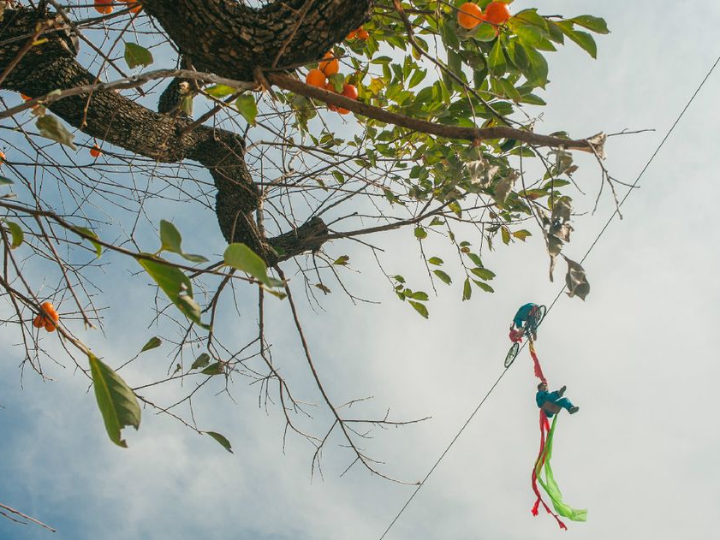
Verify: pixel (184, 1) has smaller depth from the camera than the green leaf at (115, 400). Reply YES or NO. NO
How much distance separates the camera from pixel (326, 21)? 149 cm
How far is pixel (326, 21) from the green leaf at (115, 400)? 79 cm
